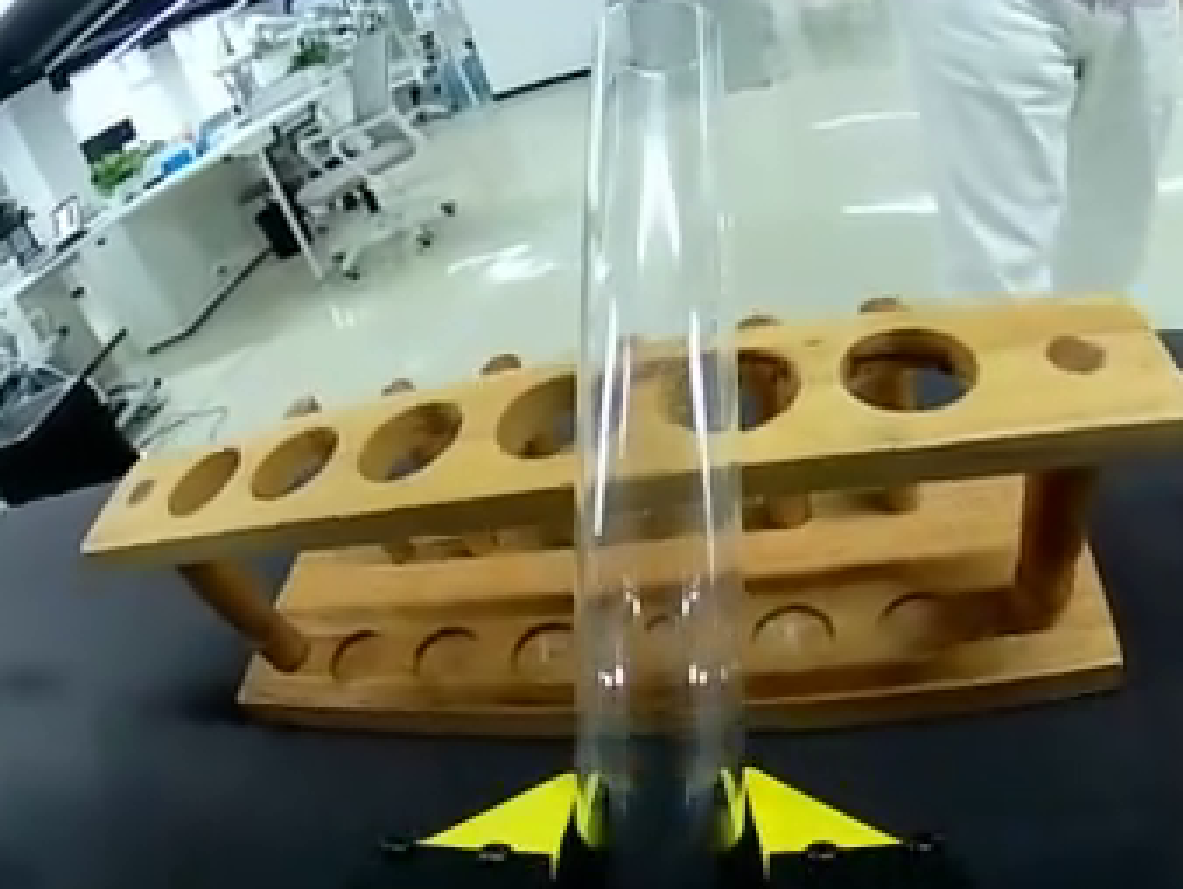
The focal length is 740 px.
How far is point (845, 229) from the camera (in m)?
1.965
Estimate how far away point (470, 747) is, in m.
0.179
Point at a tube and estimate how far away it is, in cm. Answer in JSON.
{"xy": [663, 491], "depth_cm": 9.2}
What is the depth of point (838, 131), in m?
2.550
